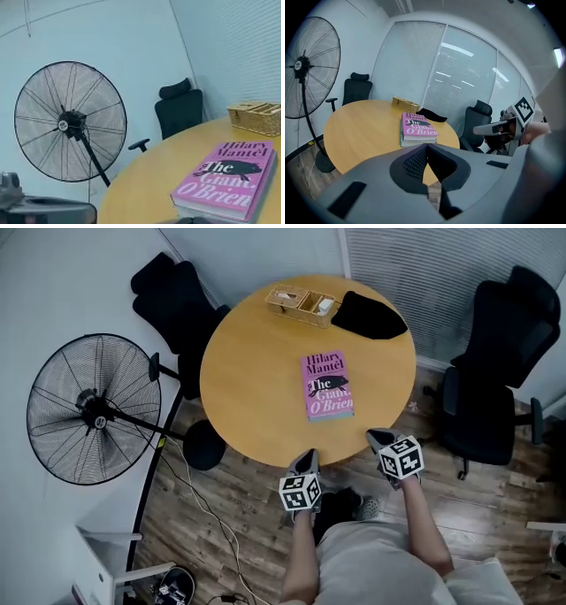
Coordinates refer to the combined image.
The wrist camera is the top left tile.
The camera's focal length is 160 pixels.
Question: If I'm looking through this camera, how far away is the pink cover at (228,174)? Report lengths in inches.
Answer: 10.8in

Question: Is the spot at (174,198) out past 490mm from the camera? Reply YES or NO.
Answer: NO

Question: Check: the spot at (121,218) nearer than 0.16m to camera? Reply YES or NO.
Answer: NO

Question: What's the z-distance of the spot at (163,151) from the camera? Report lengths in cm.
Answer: 75.9cm

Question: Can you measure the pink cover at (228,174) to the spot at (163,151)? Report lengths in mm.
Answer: 493mm

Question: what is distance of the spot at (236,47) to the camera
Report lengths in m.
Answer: 0.879m

